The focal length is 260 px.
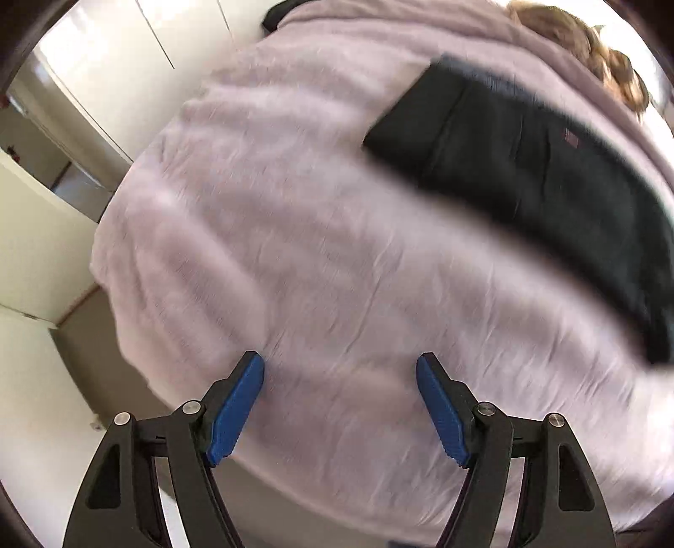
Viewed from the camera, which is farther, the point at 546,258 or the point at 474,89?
the point at 474,89

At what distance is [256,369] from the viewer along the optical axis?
0.355 ft

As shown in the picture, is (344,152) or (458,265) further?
(344,152)

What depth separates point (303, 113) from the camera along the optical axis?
0.495 ft

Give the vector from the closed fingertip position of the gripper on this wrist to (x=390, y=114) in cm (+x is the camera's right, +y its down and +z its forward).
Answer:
(3.6, -15.1, 1.5)

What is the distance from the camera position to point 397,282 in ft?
0.394

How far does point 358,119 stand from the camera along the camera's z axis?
0.146m

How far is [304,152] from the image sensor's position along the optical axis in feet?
0.470

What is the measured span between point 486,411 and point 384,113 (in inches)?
7.04

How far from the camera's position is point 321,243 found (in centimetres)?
12.8

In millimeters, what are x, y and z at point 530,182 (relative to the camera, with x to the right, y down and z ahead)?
(121, -66, 120)

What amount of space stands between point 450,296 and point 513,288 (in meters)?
0.036

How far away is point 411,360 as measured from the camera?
4.49 inches

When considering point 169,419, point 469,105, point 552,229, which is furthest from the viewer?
point 469,105

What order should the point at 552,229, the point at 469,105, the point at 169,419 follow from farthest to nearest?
the point at 469,105, the point at 552,229, the point at 169,419

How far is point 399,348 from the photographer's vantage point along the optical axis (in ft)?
0.378

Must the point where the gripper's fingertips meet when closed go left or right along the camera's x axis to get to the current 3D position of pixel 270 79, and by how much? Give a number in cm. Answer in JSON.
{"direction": "left", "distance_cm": 6.0}

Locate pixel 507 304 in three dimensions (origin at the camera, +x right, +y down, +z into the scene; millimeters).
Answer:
(84, 8, 108)

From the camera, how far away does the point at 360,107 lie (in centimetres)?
14.9

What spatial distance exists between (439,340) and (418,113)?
5.79 inches

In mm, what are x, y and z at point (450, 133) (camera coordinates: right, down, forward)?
(72, -98, 134)

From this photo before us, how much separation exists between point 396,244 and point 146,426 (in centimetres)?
13.2

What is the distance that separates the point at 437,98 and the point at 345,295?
16.5cm

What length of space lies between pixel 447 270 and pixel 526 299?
47 millimetres

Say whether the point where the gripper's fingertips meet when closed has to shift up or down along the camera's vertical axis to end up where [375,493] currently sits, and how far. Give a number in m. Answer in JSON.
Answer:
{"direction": "down", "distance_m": 0.066}

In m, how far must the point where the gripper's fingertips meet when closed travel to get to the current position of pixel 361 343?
0.020
